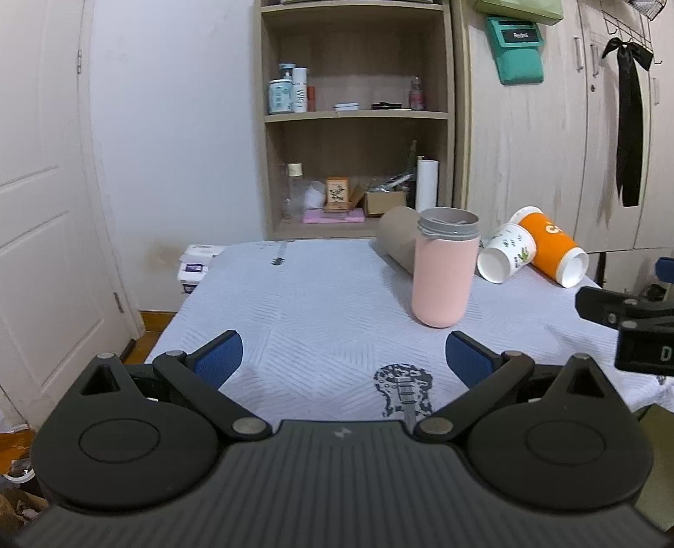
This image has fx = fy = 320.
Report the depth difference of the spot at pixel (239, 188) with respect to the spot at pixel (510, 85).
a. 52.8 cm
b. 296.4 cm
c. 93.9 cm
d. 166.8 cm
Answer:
a
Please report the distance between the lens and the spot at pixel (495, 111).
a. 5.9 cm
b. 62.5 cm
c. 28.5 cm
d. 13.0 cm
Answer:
b
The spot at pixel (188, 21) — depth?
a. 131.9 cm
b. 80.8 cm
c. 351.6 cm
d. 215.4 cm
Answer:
b
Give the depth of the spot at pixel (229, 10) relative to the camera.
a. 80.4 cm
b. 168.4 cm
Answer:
a
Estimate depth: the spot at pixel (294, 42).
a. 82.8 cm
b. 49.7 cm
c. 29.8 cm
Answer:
a
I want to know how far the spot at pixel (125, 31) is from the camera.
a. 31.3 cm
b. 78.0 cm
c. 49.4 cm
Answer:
b
